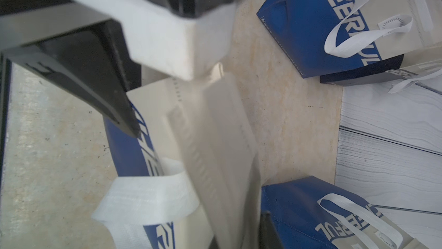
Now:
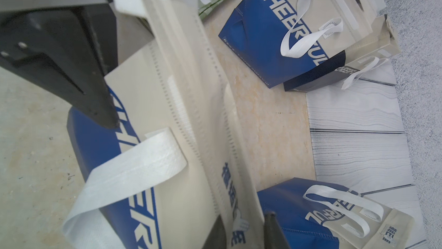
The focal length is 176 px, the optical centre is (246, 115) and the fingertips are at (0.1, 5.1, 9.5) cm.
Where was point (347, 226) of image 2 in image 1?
[358, 247]
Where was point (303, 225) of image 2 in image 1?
[311, 233]
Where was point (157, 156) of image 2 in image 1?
[170, 196]
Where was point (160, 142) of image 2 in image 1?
[176, 182]
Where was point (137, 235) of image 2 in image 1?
[157, 232]
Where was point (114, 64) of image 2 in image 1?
[137, 80]
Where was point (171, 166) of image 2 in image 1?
[182, 207]
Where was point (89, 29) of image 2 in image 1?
[111, 46]
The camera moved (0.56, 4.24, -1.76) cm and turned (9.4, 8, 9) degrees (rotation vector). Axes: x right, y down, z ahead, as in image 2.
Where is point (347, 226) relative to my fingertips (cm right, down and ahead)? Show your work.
Match in image 1: (358, 247)
Lens distortion: small
Corrected for the turn = (358, 247) rotated by (-9.4, -8, -9) degrees = (360, 264)
Shift in y = 264 − 226 = 38 px
Pixels from centre = 264 − 115 = 149 px
Depth = (focal length × move down − pixels from centre × move ahead) ÷ shift = (176 × 4.24 − 149 × (-1.76)) ÷ 38 = (746.24 − (-262.24)) ÷ 38 = 1008.48 ÷ 38 = 26.5 cm
Right of the camera ≈ 15.2 cm
Down from the camera ≈ 15.4 cm
From the fingertips = (right, down, depth) − fingertips = (15.2, 15.4, 26.5) − (0.1, 5.1, 9.5) = (15.1, 10.3, 17.0) cm
Would closing now pinch that exact spot? no
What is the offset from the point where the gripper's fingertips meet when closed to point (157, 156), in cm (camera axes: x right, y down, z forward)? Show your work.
Match in image 1: (170, 196)
Lens distortion: small
Corrected for the turn = (170, 196) rotated by (-9.4, -8, -9) degrees = (148, 258)
Shift in y = 258 − 156 = 102 px
Pixels from centre = 258 − 115 = 143 px
Depth = (focal length × move down − pixels from centre × move ahead) ÷ shift = (176 × 4.24 − 143 × (-1.76)) ÷ 102 = (746.24 − (-251.68)) ÷ 102 = 997.92 ÷ 102 = 9.8 cm
Right of the camera ≈ -5.0 cm
Down from the camera ≈ 2.1 cm
From the fingertips = (right, down, depth) − fingertips = (-5.0, 2.1, 9.8) − (0.1, 5.1, 9.5) = (-5.1, -3.0, 0.3) cm
Would closing now pinch that exact spot? no
